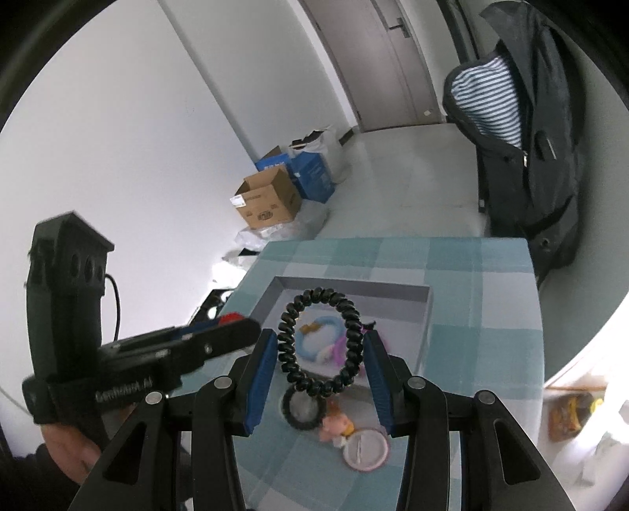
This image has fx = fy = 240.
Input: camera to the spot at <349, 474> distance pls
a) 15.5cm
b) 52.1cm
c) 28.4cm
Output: a
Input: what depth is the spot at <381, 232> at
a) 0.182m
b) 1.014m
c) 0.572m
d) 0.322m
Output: b
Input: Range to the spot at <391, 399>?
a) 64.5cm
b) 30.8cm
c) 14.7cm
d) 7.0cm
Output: d
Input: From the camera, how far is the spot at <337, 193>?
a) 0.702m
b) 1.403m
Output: b
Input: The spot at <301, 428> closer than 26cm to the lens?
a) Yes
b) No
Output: a
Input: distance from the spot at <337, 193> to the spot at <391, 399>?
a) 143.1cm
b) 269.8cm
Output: a
